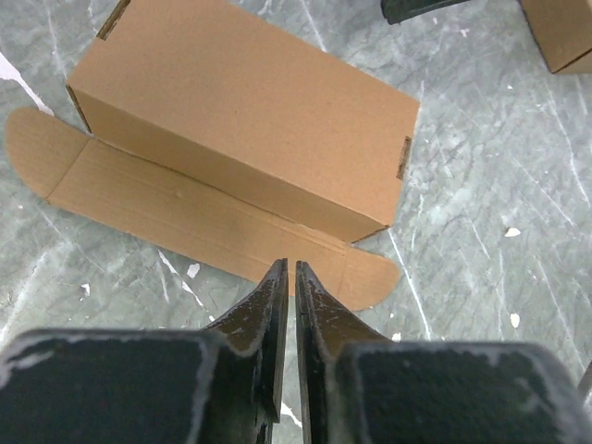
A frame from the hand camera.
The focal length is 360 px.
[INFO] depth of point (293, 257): 233 mm
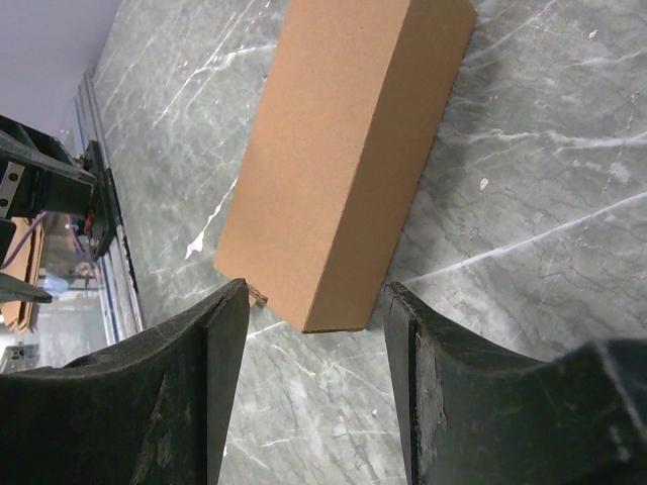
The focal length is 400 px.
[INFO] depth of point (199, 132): 395 mm
